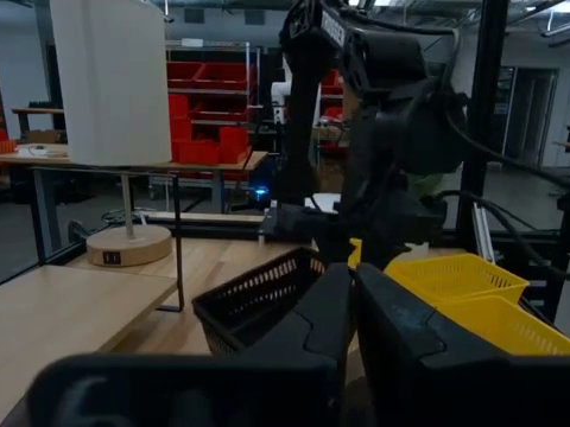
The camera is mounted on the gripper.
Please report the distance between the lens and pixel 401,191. 0.36 metres
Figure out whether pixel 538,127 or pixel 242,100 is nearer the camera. pixel 242,100
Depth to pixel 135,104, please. 0.63 metres
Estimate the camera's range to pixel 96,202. 3.99 metres
